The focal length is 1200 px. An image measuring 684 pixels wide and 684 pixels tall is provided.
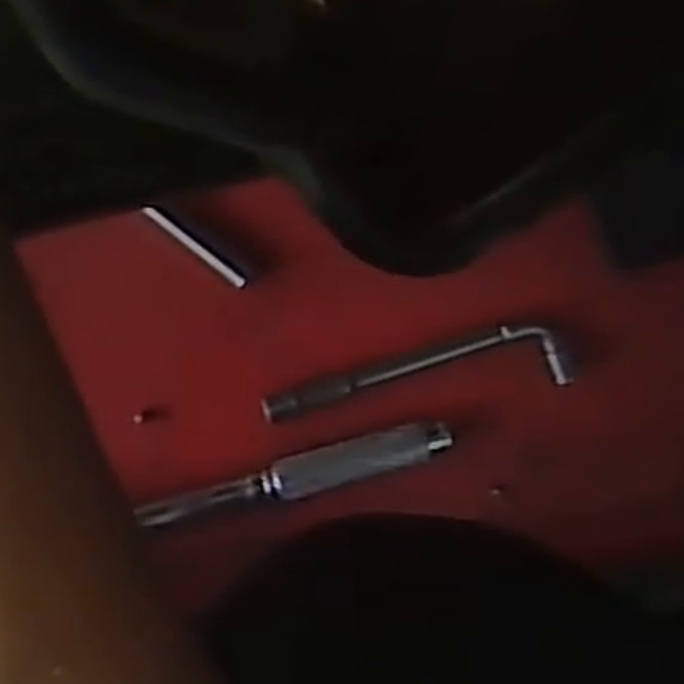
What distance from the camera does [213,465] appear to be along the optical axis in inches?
17.57

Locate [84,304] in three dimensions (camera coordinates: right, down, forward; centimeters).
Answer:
(-9.7, -1.4, 44.6)

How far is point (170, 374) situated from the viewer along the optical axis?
446 millimetres

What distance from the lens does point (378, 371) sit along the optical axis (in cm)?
45.3

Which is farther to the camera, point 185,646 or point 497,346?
point 497,346

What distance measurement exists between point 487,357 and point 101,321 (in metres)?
0.146

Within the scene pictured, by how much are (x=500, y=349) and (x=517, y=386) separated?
0.049ft

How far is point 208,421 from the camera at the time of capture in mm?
446

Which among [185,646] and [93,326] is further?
[93,326]

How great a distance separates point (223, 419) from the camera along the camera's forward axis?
447mm

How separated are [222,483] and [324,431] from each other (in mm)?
43

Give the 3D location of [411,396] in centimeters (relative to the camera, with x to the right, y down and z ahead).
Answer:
(2.6, 2.0, 45.5)

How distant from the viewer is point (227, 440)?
0.447m

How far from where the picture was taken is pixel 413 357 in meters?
0.456

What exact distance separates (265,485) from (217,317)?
6.5 cm

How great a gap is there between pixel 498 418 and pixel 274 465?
0.086 metres

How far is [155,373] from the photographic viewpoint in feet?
1.466

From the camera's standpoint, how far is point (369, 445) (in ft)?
1.479

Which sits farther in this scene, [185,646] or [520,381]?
[520,381]

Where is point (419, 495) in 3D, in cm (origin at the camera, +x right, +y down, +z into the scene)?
(2.9, 5.7, 45.5)

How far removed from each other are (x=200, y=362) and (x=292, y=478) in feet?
0.180
